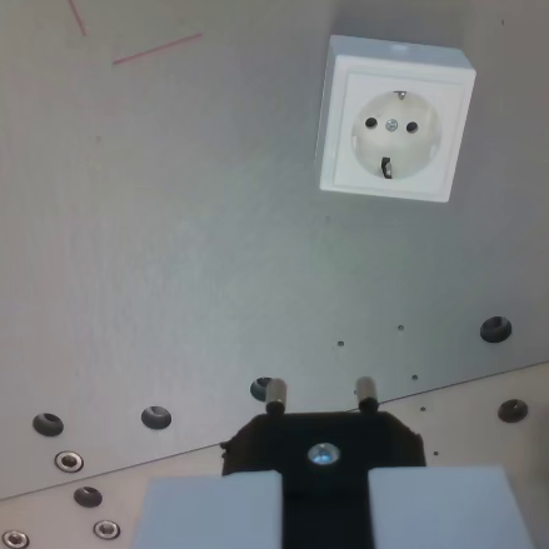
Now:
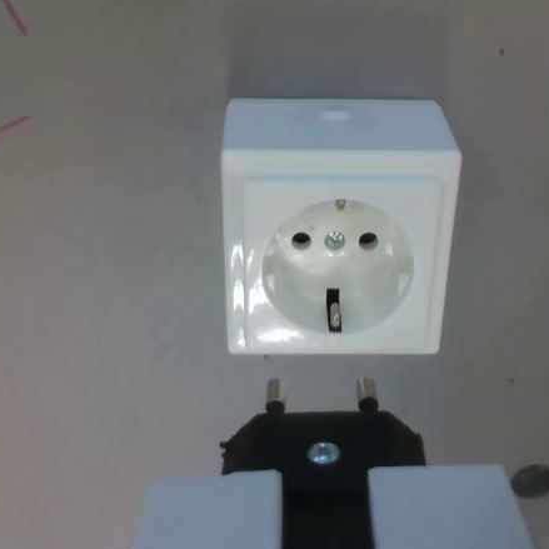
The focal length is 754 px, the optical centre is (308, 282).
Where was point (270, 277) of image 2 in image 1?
[354, 138]
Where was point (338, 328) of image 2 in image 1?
[389, 176]
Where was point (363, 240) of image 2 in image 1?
[409, 128]
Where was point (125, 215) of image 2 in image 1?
[250, 107]
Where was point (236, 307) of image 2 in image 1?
[331, 157]
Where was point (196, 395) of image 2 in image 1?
[275, 243]
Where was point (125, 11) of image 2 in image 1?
out of view
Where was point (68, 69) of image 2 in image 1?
[232, 5]
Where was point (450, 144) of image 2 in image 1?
[470, 66]
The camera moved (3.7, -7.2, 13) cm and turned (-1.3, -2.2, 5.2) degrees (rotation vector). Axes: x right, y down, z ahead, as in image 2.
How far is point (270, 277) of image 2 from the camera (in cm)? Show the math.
Same point in image 1: (354, 138)
Lens distortion: small
With the camera's turn undone = (354, 138) rotated by (1.3, 2.2, -5.2) degrees = (369, 115)
Disparity in y = 115 - 277 = -162 px
Pixels from centre = 115 - 282 = -167 px
Depth = (focal length * move down - pixels from centre * move ahead) / disparity = (754 * (-7.2) - (-167) * 13) / (-162) = (-5428.8 - (-2171)) / (-162) = -3257.8 / (-162) = 20.1 cm
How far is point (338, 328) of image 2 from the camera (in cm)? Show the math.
Same point in image 1: (389, 176)
Lens distortion: small
With the camera's turn undone = (389, 176) rotated by (1.3, 2.2, -5.2) degrees = (408, 150)
Disparity in y = 150 - 328 = -178 px
Pixels from centre = 150 - 282 = -132 px
Depth = (focal length * move down - pixels from centre * move ahead) / disparity = (754 * (-7.2) - (-132) * 13) / (-178) = (-5428.8 - (-1716)) / (-178) = -3712.8 / (-178) = 20.9 cm
